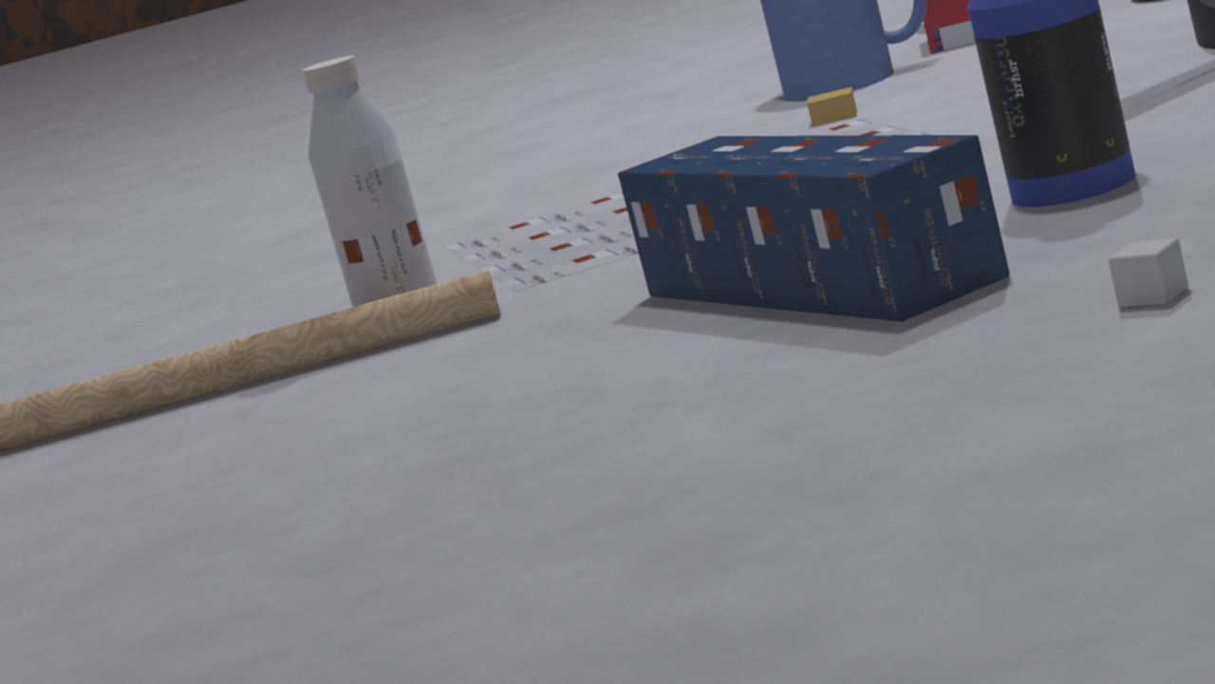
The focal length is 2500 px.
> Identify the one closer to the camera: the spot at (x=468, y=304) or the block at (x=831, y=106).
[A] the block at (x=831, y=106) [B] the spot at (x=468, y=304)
[B] the spot at (x=468, y=304)
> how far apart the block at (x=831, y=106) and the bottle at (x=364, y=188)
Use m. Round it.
0.4 m.
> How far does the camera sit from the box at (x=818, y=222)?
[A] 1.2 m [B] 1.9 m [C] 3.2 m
[A] 1.2 m
